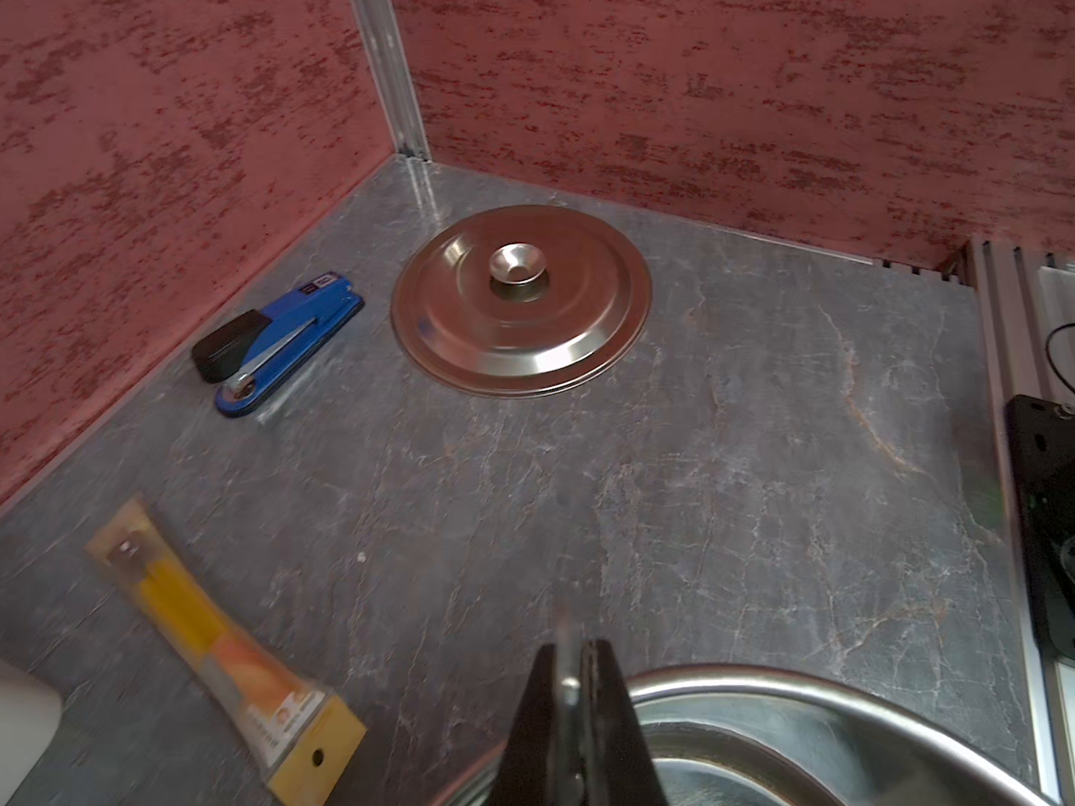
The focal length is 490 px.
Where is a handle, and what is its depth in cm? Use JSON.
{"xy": [569, 683], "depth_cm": 8.4}
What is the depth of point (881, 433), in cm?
40.1
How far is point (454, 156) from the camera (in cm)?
72.8
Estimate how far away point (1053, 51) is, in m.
0.413
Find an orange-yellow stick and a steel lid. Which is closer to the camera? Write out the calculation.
Orange-yellow stick: pixel (217, 649), depth ≈ 30.2 cm
Steel lid: pixel (563, 334), depth ≈ 45.3 cm
Depths: 30.2 < 45.3
Answer: orange-yellow stick
